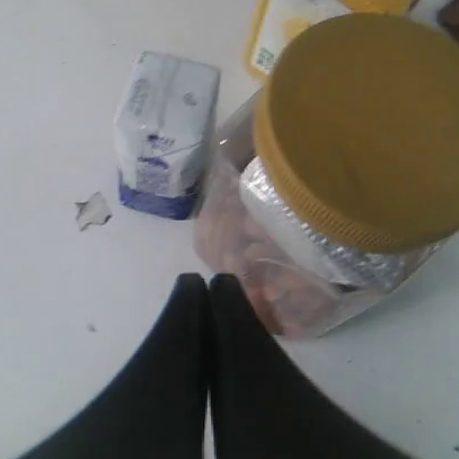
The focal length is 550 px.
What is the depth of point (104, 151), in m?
0.356
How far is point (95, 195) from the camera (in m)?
0.342
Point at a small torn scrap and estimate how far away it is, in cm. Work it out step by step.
Position in the image: (93, 213)
Edge pixels: (76, 216), (107, 206)
Span in the image = sqrt((107 - 76)**2 + (216 - 206)**2) = 33 px
Actual span ~ 1.9 cm
Distance = focal length * actual span / span in the image = 550 * 1.9 / 33 = 31.7 cm
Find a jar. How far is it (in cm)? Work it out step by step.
Position in the image: (368, 151)
Edge pixels: (266, 83), (429, 255)
Span in the image = sqrt((429 - 266)**2 + (255 - 83)**2) = 237 px
Actual span ~ 8.9 cm
Distance = focal length * actual span / span in the image = 550 * 8.9 / 237 = 20.7 cm
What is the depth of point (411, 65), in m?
0.214
